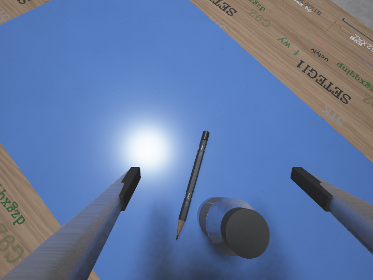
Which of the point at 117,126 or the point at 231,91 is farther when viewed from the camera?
the point at 231,91

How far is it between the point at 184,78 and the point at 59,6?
21.4 centimetres

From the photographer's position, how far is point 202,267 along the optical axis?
18.8 centimetres

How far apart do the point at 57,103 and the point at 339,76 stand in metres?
0.399

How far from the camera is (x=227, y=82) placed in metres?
0.255

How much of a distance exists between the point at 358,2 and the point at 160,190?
1.944 metres

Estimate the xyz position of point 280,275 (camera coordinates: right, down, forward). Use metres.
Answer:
(0.099, 0.144, 0.192)

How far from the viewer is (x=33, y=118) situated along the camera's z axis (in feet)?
0.711

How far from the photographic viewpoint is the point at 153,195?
0.669 ft

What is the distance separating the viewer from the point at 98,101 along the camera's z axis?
230 millimetres

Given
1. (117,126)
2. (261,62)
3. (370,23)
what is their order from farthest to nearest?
(370,23), (261,62), (117,126)

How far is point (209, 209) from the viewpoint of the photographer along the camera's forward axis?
0.156m

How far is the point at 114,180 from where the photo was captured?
0.671 feet

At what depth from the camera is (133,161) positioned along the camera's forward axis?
21.3 centimetres

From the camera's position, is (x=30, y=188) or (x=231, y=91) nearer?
(x=30, y=188)

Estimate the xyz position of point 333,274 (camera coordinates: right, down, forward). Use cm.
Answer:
(15.9, 14.6, 19.8)

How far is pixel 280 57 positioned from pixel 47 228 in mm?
371
